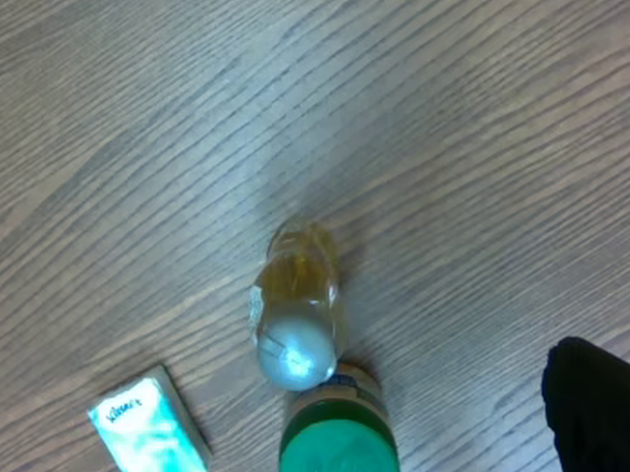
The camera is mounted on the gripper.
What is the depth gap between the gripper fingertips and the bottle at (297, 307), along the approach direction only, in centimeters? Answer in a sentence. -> Along the gripper's pointing direction, the bottle at (297, 307) lies ahead of the fingertips by 11.5 centimeters.
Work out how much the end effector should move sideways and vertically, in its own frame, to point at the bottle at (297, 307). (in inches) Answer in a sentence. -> Aligning the claw with the bottle at (297, 307) in the tool frame takes 0.5 inches to the right and 3.3 inches down.
